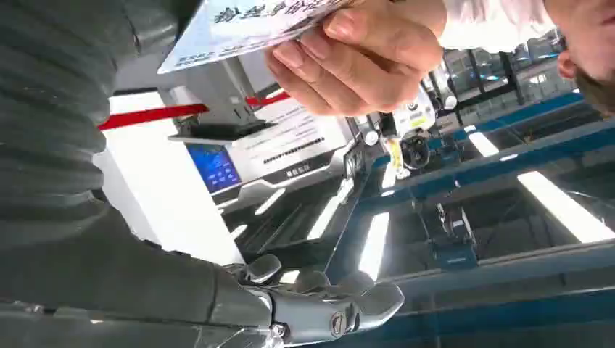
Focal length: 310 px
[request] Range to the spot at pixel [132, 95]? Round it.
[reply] 2.4 m or so.
